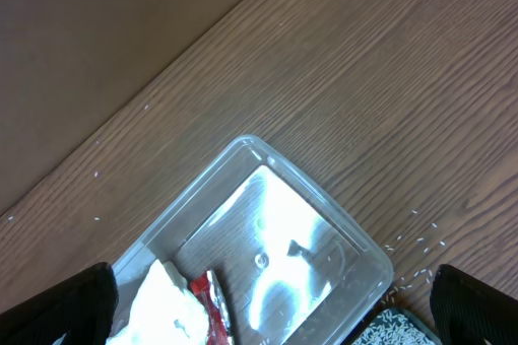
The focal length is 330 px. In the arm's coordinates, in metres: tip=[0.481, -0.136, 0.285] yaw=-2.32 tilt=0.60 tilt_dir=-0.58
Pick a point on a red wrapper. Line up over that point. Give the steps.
Red wrapper: at (206, 288)
Going straight down, the gripper lands at: (300, 233)
Error right in the image: about -0.101 m
Error up in the image: about -0.059 m
Image right, in the arm's axes = (cos(yaw), sin(yaw)) = (cos(-2.32), sin(-2.32)) = (-0.681, -0.732)
Image up, in the arm's axes = (-sin(yaw), cos(yaw)) = (0.732, -0.681)
Move = error right * image right + error up * image up = -0.101 * (-0.681, -0.732) + (-0.059) * (0.732, -0.681) = (0.026, 0.114) m
Target = tip + move = (0.481, -0.136) + (0.026, 0.114) = (0.507, -0.022) m
Distance to move = sqrt(0.026^2 + 0.114^2) = 0.117 m
Lined up to begin with (within 0.02 m)? 0.117 >= 0.02, so no
